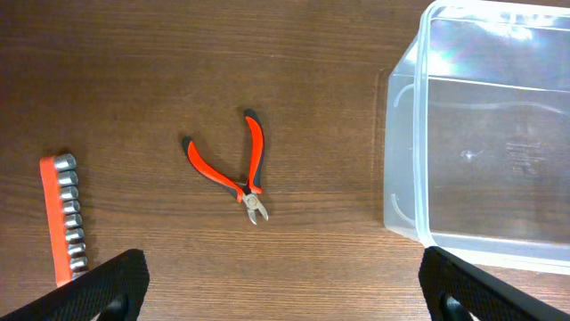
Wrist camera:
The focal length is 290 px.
**Under 10 inches from my fingertips to the orange pliers at x=246, y=191? Write 1 for yes and 0 for no.**
1

**Is the container at x=477, y=150 on the gripper's right or left side?**
right

**What distance along the pointing axis separates the jaws from the container at x=477, y=150? Report lengths in inches. Just the number.**
7.8

